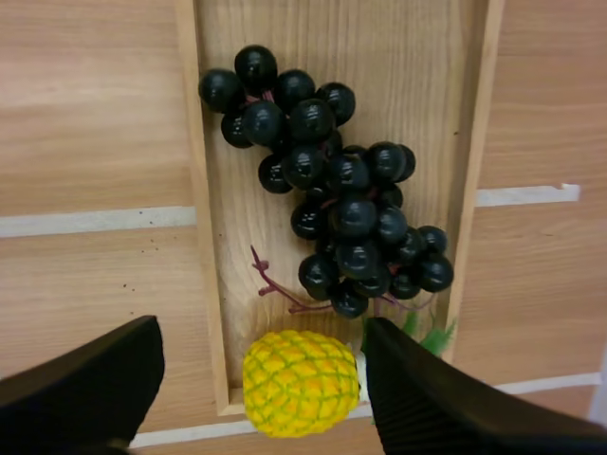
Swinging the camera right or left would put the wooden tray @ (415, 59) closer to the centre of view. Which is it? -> right
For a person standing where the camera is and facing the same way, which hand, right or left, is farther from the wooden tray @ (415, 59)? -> left
